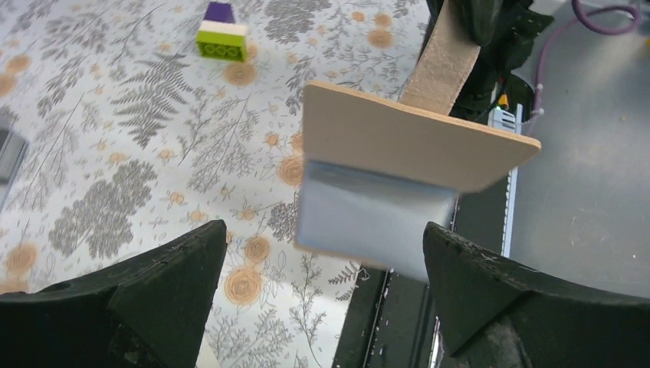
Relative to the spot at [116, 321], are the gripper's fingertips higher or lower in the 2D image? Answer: In the 2D image, the gripper's fingertips appear higher than the spot at [116, 321].
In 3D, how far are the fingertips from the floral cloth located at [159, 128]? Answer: That's about 14.1 inches.
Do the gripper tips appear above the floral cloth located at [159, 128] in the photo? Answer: No.
